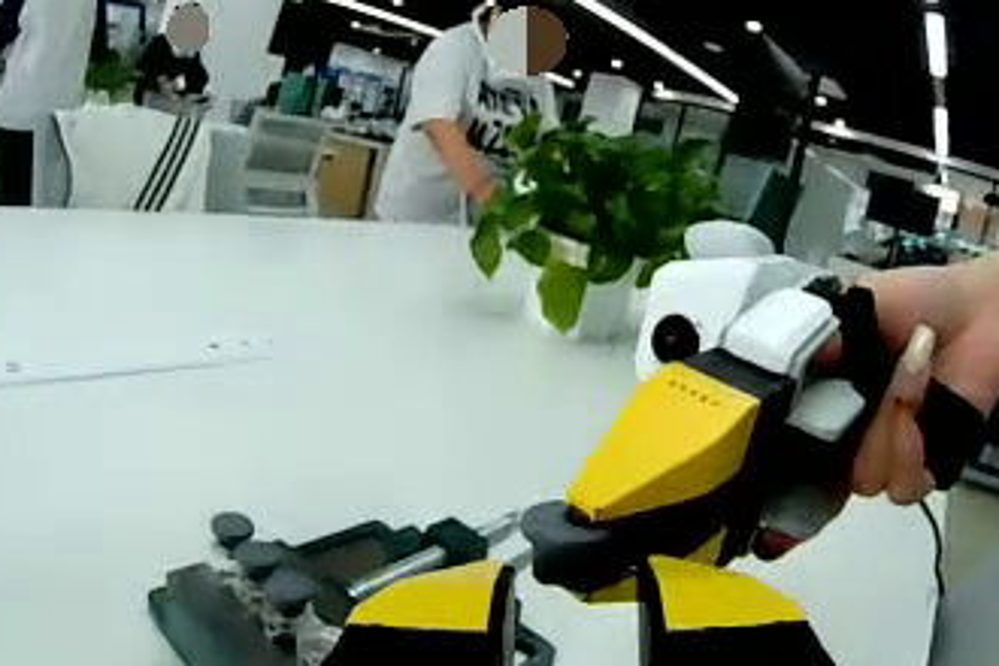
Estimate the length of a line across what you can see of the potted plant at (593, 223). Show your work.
Actual size: about 24.7 cm
Edges: (577, 327), (608, 133)
Size in the image = sqrt((608 - 577)^2 + (327 - 133)^2) = 196 px
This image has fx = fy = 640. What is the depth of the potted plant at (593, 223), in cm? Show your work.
Distance = focal length * actual size / size in the image = 640 * 24.7 / 196 = 80.7 cm
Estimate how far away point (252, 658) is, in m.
0.184
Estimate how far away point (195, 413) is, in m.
0.411
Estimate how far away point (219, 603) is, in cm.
20.3
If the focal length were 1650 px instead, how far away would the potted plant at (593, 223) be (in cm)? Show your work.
Distance = focal length * actual size / size in the image = 1650 * 24.7 / 196 = 207.9 cm
